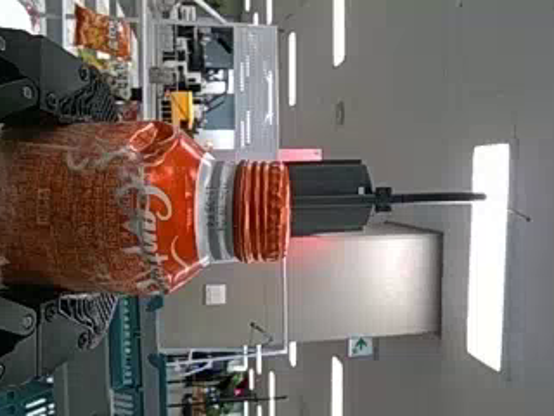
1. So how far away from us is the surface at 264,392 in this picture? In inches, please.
295.8 in.
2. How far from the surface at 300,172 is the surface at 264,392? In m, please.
6.954 m.
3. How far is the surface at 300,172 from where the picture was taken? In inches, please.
68.8 in.
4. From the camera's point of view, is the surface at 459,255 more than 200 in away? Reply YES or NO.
NO.
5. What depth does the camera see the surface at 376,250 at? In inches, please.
100.9 in.
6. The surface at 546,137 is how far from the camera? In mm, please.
1854 mm.
